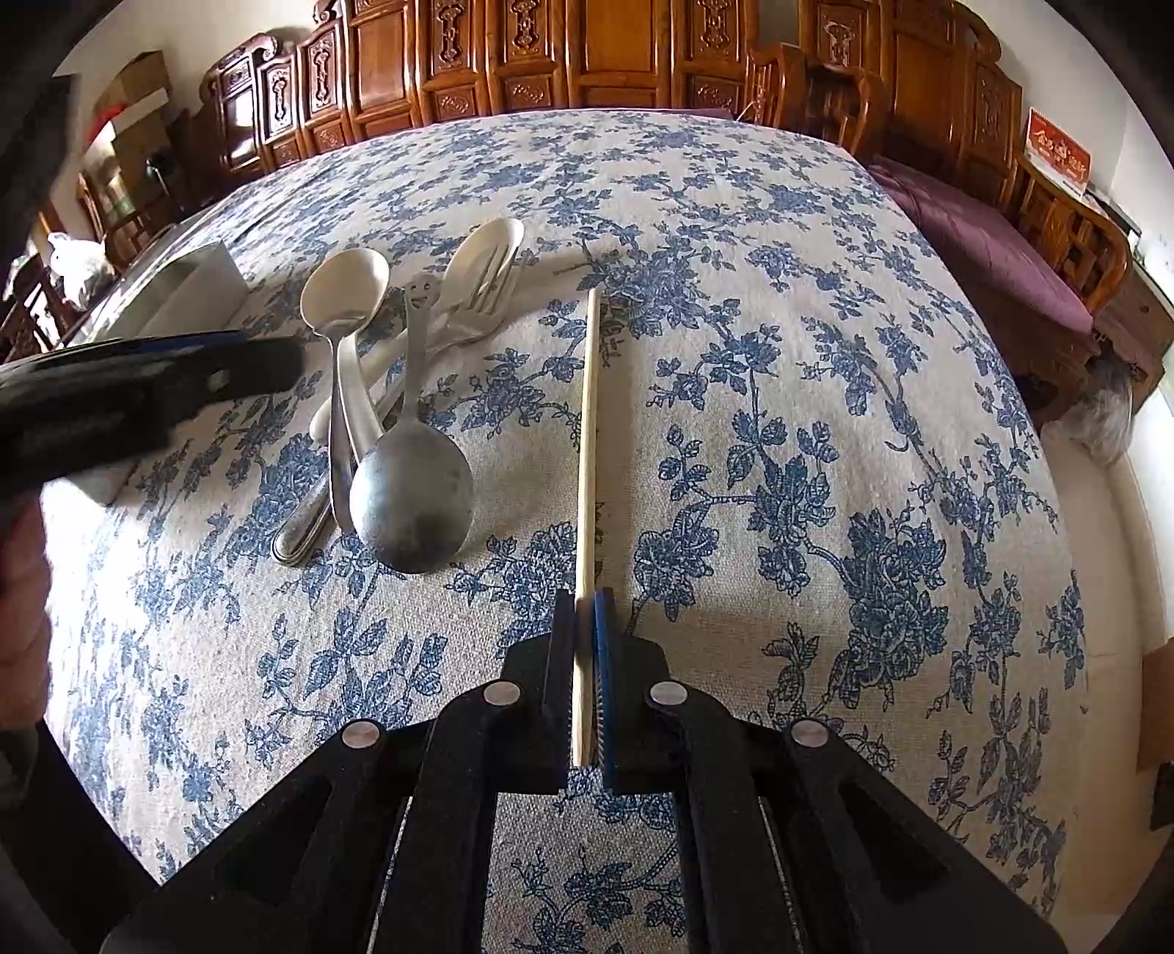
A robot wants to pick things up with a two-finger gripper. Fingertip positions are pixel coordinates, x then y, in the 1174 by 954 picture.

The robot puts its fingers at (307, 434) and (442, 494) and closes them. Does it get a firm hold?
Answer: No

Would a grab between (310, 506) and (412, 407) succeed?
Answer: Yes

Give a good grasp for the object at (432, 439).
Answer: [[294, 533], [435, 393]]

